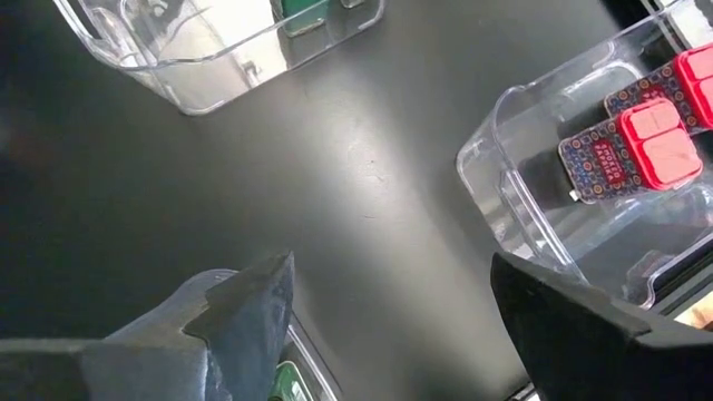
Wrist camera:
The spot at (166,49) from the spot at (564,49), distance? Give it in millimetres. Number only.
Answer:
399
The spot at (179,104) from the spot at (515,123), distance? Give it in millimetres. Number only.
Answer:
314
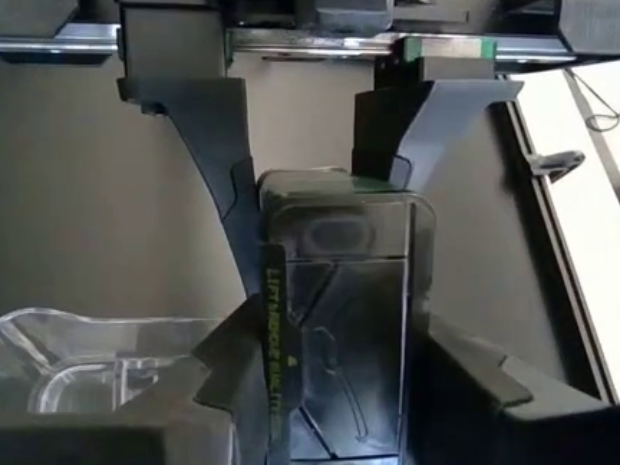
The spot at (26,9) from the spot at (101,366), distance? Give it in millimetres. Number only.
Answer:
301
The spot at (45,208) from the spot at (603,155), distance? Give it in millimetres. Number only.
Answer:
2121
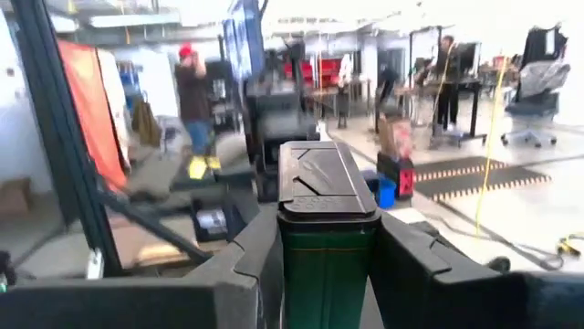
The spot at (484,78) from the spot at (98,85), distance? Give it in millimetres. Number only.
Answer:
4901
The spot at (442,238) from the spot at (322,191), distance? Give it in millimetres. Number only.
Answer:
738
